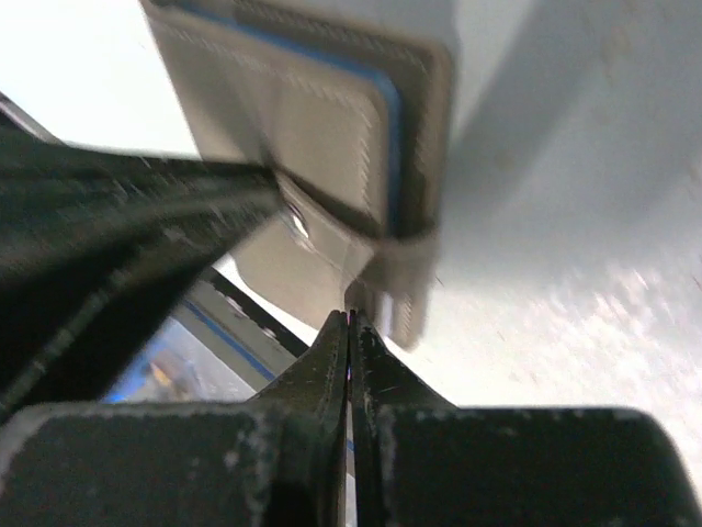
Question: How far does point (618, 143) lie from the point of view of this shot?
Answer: 79 mm.

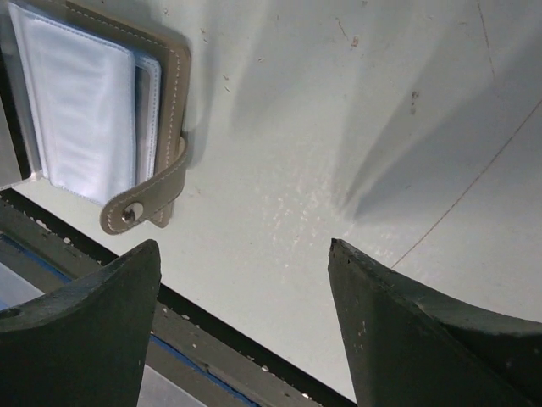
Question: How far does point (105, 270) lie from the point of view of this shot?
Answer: 105 mm.

